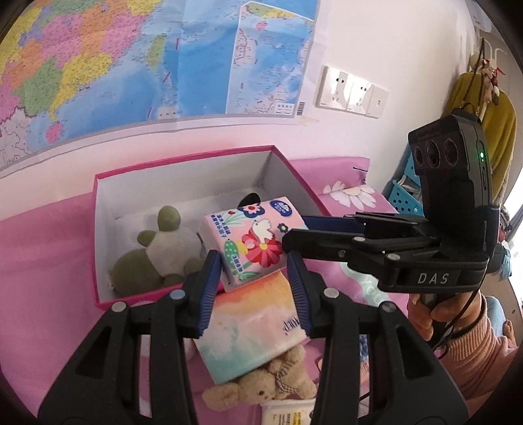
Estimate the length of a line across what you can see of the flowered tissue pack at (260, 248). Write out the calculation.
Physical span ≈ 4.5 cm
Endpoints: (243, 207), (270, 272)
Span in the image = √((270 − 243)² + (272 − 207)²) = 70 px
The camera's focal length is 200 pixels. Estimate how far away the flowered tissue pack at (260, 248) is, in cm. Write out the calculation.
Depth = focal length × physical span / span in the image = 200 × 4.5 / 70 = 12.9 cm
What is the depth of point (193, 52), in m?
0.196
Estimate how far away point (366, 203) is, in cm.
43.5
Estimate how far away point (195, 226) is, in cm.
30.0
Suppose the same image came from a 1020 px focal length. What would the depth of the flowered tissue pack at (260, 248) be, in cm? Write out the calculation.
Depth = focal length × physical span / span in the image = 1020 × 4.5 / 70 = 65.6 cm
